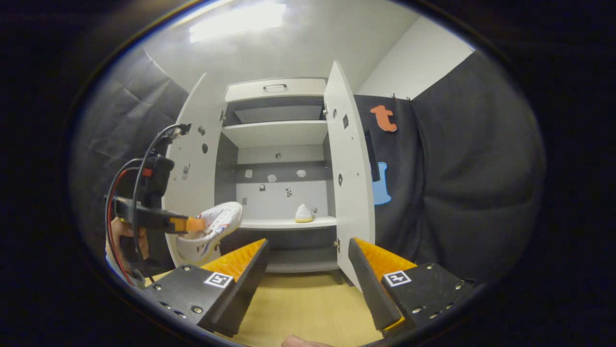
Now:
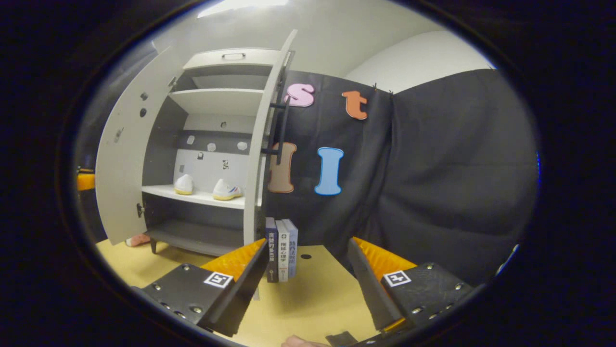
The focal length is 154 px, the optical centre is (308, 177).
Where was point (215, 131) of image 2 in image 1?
[272, 162]
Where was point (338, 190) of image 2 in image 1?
[388, 198]
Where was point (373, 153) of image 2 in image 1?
[410, 159]
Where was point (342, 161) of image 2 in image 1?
[387, 172]
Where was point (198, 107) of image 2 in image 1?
[250, 141]
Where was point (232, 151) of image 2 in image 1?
[293, 179]
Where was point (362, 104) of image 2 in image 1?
[389, 116]
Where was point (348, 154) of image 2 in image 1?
[390, 165]
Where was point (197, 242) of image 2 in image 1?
[283, 265]
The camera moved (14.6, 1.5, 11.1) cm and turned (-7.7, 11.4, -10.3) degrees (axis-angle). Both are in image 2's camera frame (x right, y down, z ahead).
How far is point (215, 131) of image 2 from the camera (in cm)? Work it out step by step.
Match in image 1: (272, 162)
Lens distortion: too large to triangulate
Estimated depth ~ 66.6 cm
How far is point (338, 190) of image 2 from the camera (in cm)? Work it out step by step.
Match in image 1: (388, 198)
Lens distortion: too large to triangulate
Estimated depth ~ 92.7 cm
